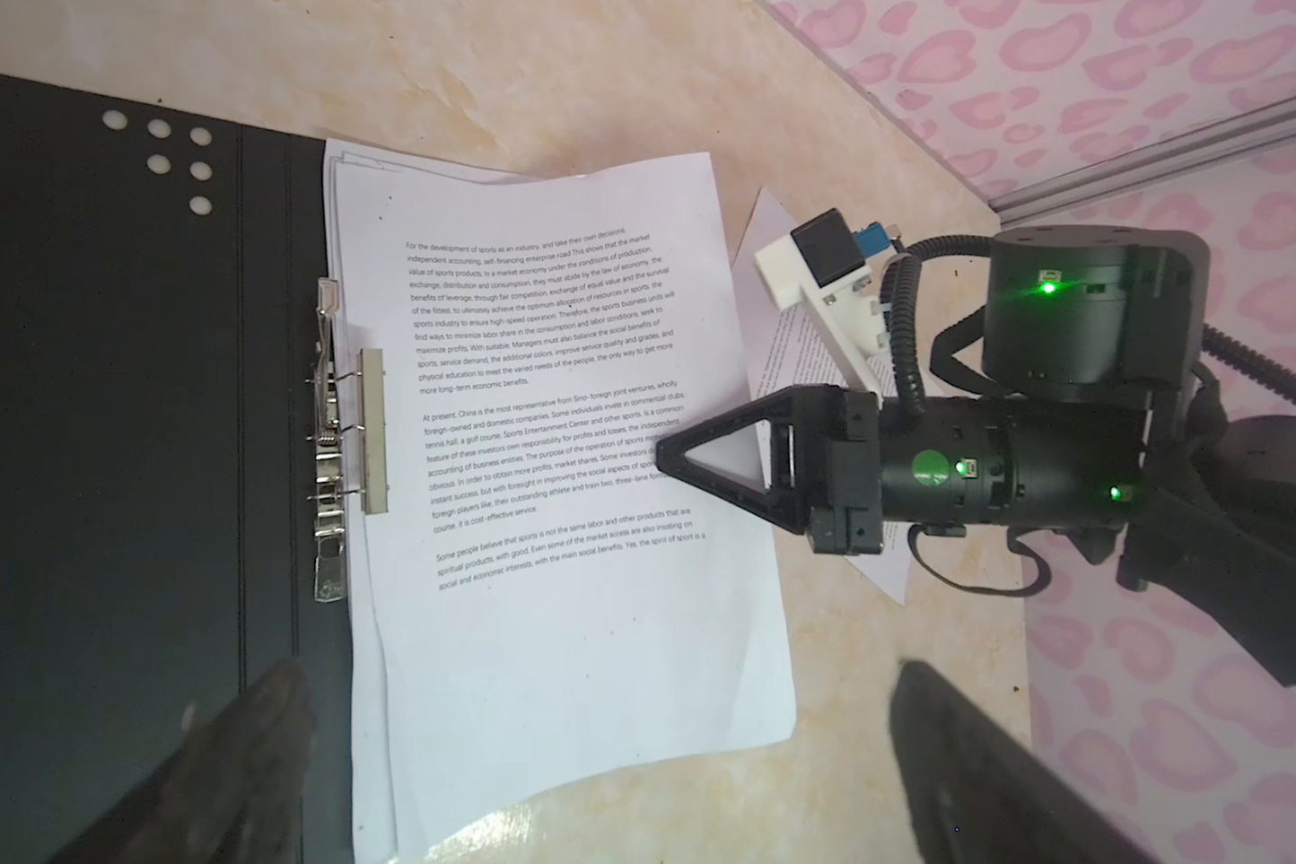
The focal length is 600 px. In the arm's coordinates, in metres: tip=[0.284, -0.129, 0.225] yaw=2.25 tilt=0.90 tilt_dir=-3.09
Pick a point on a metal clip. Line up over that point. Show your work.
Metal clip: pixel (375, 433)
Going straight down, the gripper lands at: (298, 572)
Offset right in the picture ~ 0.022 m
Offset up in the picture ~ 0.056 m
Picture right, in the arm's axes = (cos(yaw), sin(yaw)) = (cos(2.25), sin(2.25)) = (-0.628, 0.778)
Picture up, in the arm's axes = (-sin(yaw), cos(yaw)) = (-0.778, -0.628)
Move = offset right * picture right + offset up * picture up = 0.022 * (-0.628, 0.778) + 0.056 * (-0.778, -0.628) = (-0.057, -0.018) m
Target = tip + move = (0.284, -0.129) + (-0.057, -0.018) = (0.227, -0.147) m
Distance to move = sqrt((-0.057)**2 + (-0.018)**2) = 0.060 m
Lined up already (within 0.02 m)? 0.060 >= 0.02, so no
